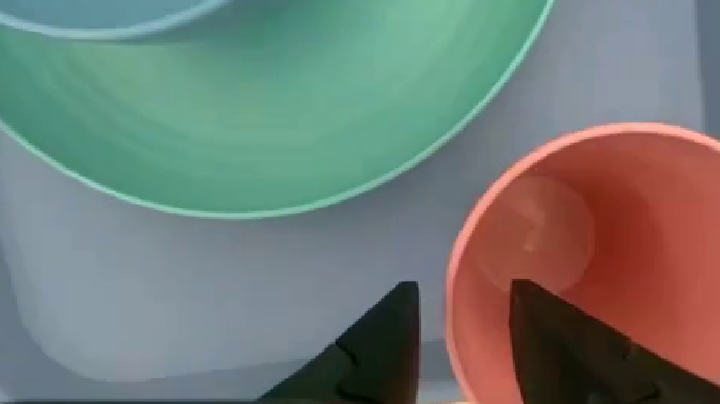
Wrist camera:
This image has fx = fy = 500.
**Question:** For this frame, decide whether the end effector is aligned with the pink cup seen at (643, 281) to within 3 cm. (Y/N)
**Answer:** N

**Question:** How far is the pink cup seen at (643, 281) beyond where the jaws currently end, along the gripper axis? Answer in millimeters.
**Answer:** 41 mm

